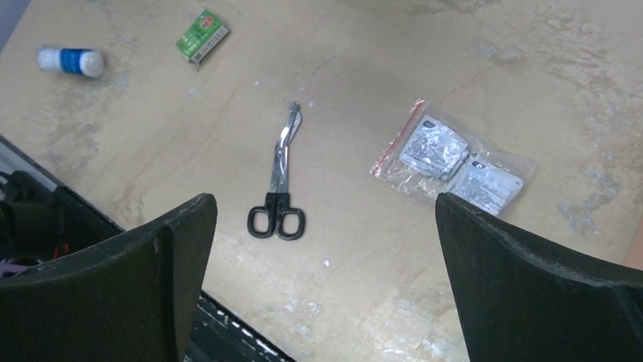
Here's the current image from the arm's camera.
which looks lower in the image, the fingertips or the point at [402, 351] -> The point at [402, 351]
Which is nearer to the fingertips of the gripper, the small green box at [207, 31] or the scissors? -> The scissors
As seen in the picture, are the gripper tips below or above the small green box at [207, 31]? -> Below
